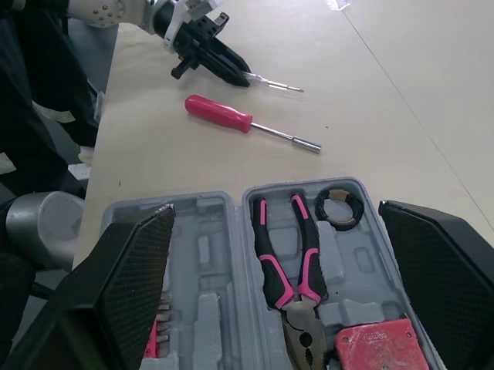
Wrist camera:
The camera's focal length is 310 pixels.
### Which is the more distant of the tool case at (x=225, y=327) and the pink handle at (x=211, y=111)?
the pink handle

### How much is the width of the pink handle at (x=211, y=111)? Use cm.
2.4 cm

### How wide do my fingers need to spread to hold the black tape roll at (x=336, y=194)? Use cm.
4.4 cm

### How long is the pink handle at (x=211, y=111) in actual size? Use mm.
86 mm

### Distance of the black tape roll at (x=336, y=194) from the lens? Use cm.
30.0 cm

